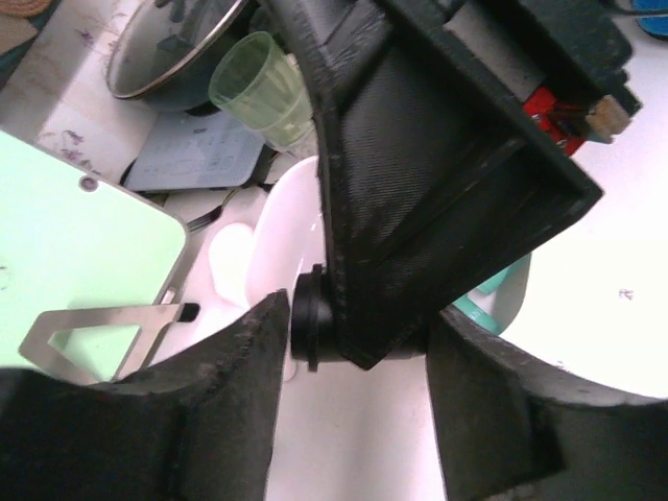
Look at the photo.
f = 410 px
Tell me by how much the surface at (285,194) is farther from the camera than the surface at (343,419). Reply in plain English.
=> by 70 millimetres
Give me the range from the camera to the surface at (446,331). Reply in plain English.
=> That's 114 millimetres.
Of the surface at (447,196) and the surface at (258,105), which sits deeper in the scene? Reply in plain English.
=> The farther one is the surface at (258,105).
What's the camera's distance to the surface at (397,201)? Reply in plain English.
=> 103 millimetres, roughly.
